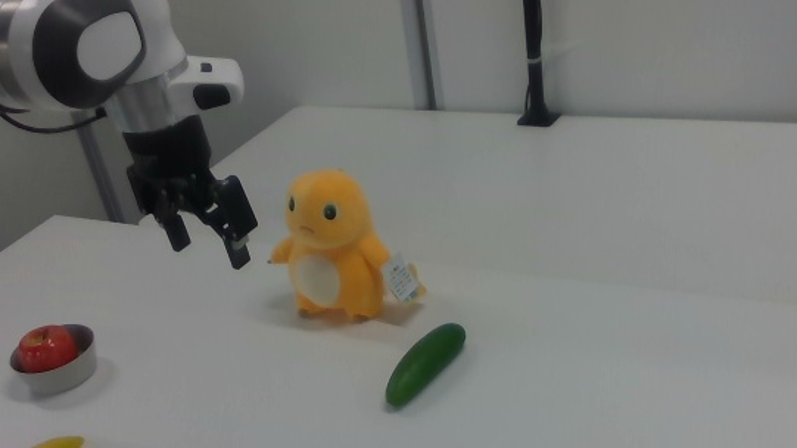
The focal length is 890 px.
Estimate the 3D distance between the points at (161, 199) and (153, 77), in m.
0.154
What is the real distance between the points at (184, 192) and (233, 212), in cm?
5.7
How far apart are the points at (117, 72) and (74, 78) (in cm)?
3.8
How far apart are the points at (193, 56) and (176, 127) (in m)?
0.072
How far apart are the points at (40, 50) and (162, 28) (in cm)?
13.6
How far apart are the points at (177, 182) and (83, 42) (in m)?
0.210
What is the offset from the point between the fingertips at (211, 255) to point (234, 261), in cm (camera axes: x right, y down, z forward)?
3.3, 0.8, -3.8
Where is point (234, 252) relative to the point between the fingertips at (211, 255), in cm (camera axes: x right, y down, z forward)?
3.4, -0.1, -4.3
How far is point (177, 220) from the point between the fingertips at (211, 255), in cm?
5.5
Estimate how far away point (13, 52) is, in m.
0.696
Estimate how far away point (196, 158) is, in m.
0.867
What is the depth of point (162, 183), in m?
0.910
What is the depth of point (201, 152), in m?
0.871
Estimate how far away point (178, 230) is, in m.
0.975
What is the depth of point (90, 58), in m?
0.711
